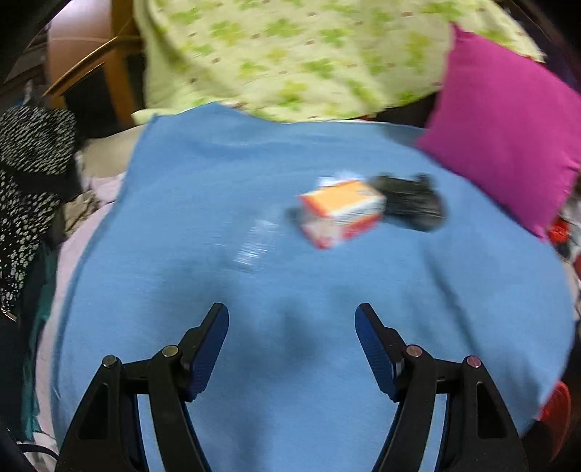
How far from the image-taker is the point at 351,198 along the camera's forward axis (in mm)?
232

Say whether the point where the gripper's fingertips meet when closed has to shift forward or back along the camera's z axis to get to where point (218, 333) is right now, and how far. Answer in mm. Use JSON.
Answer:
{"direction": "back", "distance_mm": 34}

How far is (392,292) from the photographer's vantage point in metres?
0.205

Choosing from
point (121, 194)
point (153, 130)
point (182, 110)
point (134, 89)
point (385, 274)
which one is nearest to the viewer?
point (385, 274)

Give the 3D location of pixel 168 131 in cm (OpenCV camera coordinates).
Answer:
(-28.4, -27.5, 41.0)

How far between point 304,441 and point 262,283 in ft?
0.521

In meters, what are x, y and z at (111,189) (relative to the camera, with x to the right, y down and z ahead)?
(-0.425, -0.143, 0.390)

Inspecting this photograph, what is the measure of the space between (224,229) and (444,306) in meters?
0.275

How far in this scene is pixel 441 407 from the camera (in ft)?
0.410

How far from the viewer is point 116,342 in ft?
0.579

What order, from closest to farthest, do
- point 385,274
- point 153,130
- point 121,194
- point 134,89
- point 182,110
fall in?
point 385,274 < point 121,194 < point 153,130 < point 182,110 < point 134,89

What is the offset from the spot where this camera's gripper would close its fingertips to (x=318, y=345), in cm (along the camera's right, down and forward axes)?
(2.5, 4.9, 5.2)

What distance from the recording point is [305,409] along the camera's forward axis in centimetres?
14.6

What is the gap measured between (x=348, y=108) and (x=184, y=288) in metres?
0.731

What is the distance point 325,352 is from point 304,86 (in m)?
0.748

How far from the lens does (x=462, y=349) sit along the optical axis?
0.504 feet

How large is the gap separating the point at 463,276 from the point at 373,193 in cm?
15.1

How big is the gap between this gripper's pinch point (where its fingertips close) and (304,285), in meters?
0.093

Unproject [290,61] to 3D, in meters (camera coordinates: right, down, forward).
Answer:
(0.001, -0.666, 0.578)

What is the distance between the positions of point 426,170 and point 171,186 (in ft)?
1.596

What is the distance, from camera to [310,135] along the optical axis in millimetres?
460

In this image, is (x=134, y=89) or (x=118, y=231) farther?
(x=134, y=89)

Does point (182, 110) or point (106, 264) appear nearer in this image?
point (106, 264)

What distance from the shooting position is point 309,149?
0.405 metres

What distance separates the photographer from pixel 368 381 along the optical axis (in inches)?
6.16

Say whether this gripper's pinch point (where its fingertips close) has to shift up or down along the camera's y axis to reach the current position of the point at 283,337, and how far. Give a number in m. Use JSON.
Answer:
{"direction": "down", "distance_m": 0.044}
